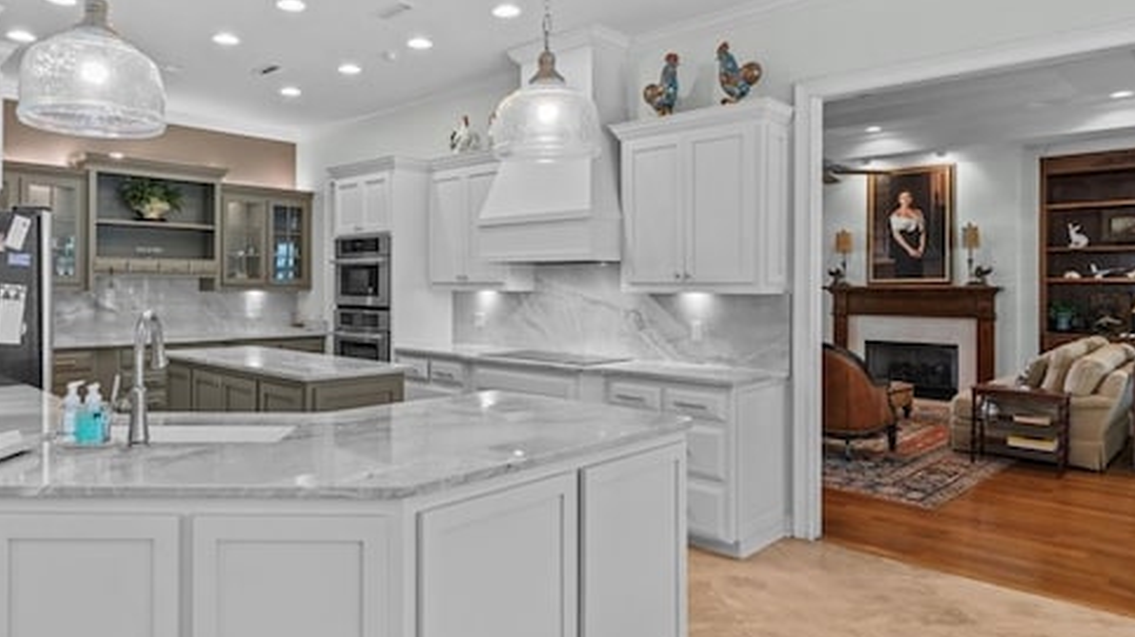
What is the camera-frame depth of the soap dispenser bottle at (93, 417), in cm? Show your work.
Edge pixels: (91, 382), (91, 444)
Real span across the line of sight ≈ 16.9 cm
Apparent span = 444 − 382 = 62 px
Focal length ≈ 770 px
Depth = focal length × real span / apparent span = 770 × 16.9 / 62 = 209.9 cm
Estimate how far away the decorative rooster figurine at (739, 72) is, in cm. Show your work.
Edge pixels: (725, 40), (725, 104)
Real span across the line of sight ≈ 35.1 cm
Apparent span = 104 − 40 = 64 px
Depth = focal length × real span / apparent span = 770 × 35.1 / 64 = 422.3 cm
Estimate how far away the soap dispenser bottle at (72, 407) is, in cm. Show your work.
Edge pixels: (78, 380), (65, 441)
Real span across the line of sight ≈ 17.4 cm
Apparent span = √((78 − 65)² + (441 − 380)²) = 62 px
Depth = focal length × real span / apparent span = 770 × 17.4 / 62 = 216.1 cm
